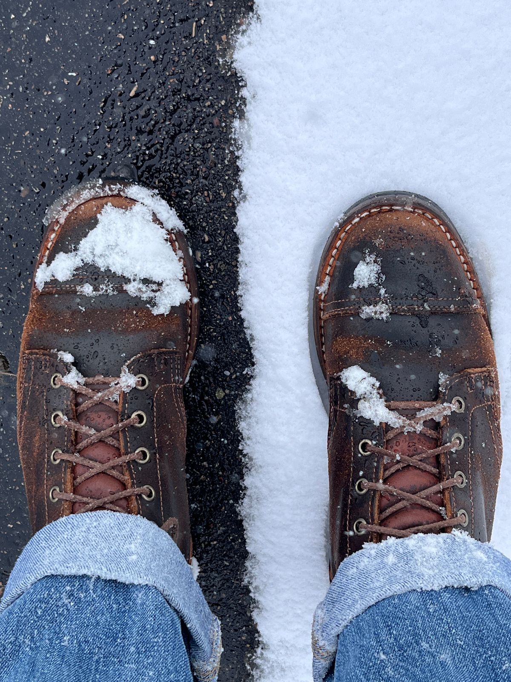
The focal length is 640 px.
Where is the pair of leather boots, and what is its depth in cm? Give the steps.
Location: (358, 361)
Edges: (21, 368), (495, 382)
Apparent size = sqrt((495 - 21)**2 + (382 - 368)**2) = 474 px
Real size ~ 28.2 cm
Depth = focal length * real size / apparent size = 640 * 28.2 / 474 = 38.1 cm
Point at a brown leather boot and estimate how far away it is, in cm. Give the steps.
Location: (406, 378)
Edges: (392, 192), (414, 530)
Apparent size = sqrt((414 - 392)**2 + (530 - 192)**2) = 339 px
Real size ~ 20.2 cm
Depth = focal length * real size / apparent size = 640 * 20.2 / 339 = 38.1 cm
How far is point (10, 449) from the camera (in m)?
0.426
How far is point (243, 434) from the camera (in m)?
0.414
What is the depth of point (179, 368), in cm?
39.0
